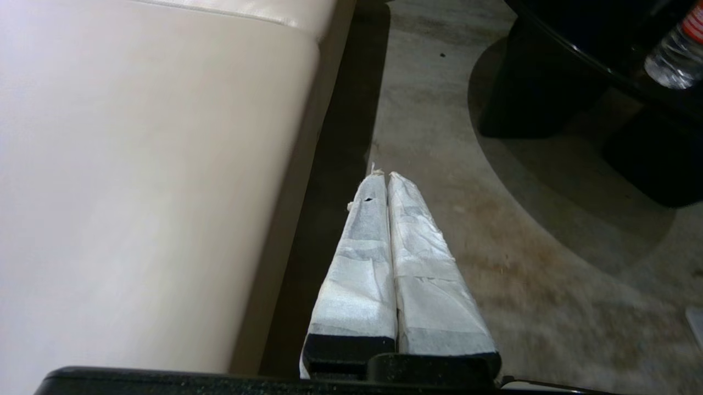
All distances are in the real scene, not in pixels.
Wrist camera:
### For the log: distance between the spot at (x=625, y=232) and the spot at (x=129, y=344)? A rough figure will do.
Approximately 42 inches.

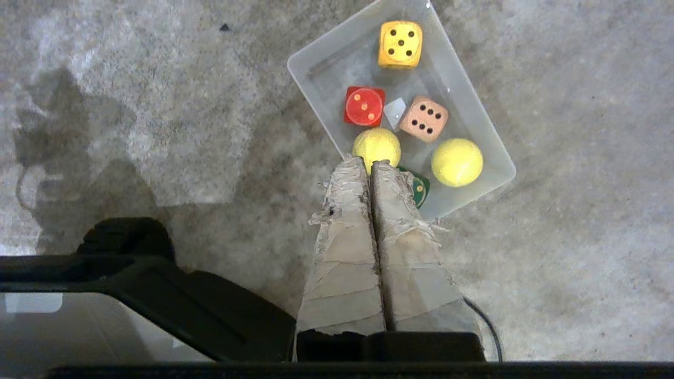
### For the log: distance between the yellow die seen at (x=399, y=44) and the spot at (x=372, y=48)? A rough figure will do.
Approximately 2 inches.

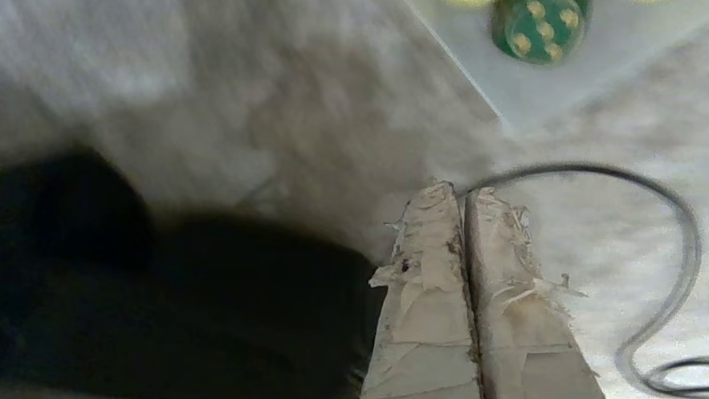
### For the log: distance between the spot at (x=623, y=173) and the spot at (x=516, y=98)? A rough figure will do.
Approximately 5 inches.

